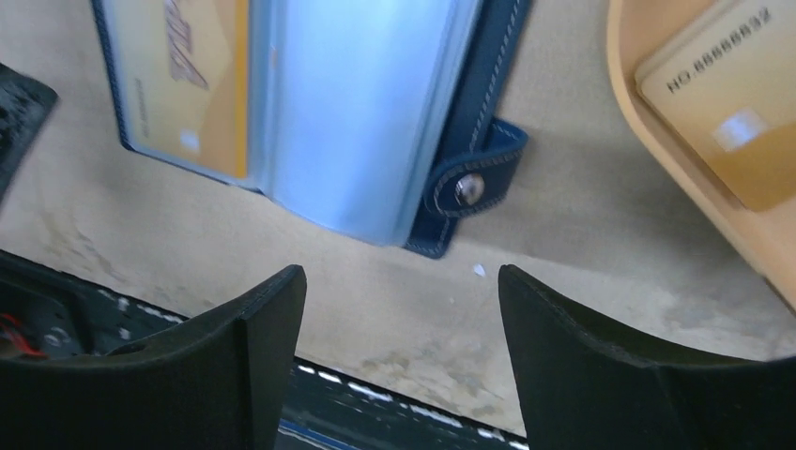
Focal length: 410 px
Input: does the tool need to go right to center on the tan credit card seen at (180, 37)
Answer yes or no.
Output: no
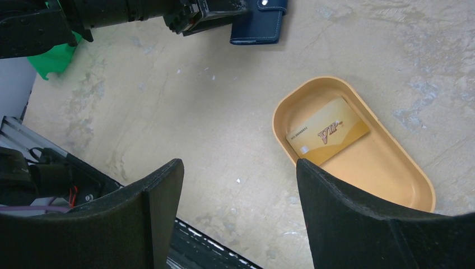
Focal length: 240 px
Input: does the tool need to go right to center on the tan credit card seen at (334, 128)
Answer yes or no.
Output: yes
